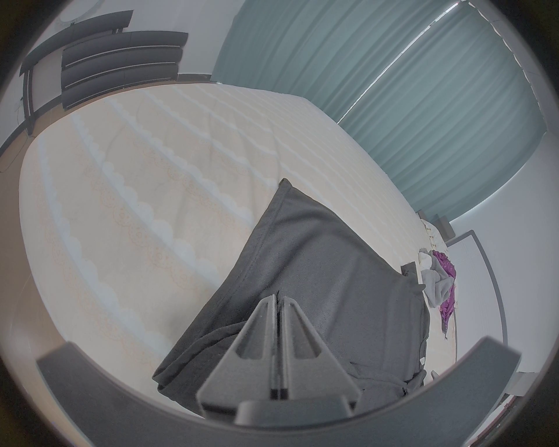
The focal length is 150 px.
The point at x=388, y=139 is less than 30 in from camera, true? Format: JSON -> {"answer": false}
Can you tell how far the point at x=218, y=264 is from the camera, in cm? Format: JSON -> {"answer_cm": 13.7}
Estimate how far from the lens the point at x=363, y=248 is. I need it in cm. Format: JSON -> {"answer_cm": 28.2}
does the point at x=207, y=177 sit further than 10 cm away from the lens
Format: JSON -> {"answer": true}
